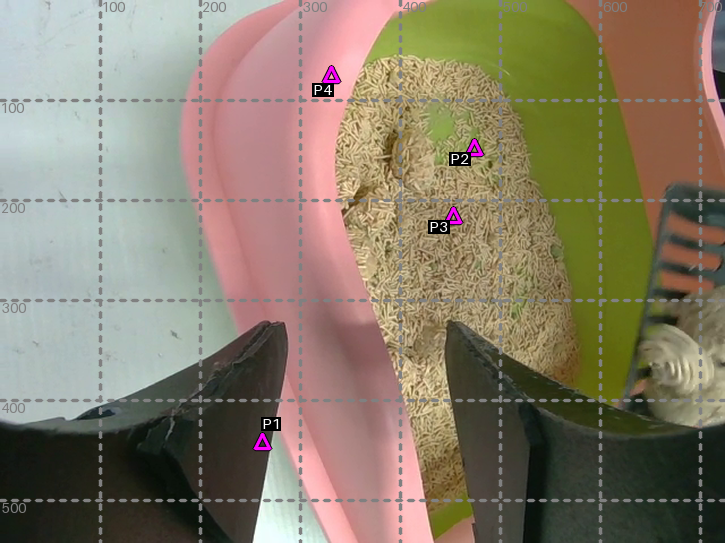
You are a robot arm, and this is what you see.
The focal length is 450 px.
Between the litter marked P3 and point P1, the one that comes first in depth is point P1.
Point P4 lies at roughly 12.9 cm from the camera.
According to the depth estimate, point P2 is 33.1 cm from the camera.
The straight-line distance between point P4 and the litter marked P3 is 20.3 cm.
